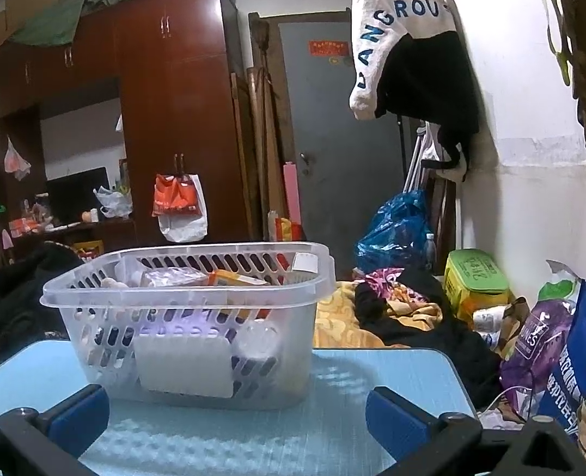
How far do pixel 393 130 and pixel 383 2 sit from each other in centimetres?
158.9

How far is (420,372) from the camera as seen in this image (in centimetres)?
42.1

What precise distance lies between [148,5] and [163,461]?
9.545ft

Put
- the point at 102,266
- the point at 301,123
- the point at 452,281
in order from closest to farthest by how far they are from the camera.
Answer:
the point at 102,266, the point at 452,281, the point at 301,123

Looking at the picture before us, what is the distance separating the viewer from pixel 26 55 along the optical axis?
97.70 inches

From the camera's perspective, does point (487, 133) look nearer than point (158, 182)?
Yes

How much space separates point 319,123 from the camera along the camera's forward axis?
2.780m

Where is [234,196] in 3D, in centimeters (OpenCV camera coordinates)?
(-37.1, -26.7, 258.7)

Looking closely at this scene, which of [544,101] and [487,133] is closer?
[544,101]

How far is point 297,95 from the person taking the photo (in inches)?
108.14

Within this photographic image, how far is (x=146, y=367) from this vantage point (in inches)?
14.25

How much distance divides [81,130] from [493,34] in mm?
3114

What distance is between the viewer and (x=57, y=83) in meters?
2.519

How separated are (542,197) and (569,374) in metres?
0.539

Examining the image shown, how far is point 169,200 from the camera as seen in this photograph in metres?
2.538

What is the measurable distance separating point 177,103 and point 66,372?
2.369 metres

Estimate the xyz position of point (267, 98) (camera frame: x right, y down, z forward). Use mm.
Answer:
(-163, -1030, 2877)

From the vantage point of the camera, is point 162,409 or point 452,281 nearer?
point 162,409

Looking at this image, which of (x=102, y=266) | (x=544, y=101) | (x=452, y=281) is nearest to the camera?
(x=102, y=266)

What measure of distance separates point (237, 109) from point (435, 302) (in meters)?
1.844

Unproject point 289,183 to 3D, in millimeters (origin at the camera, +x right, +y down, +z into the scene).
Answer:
(-21, -395, 2918)

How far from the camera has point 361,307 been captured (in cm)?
126.1

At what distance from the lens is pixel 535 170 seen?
962 millimetres
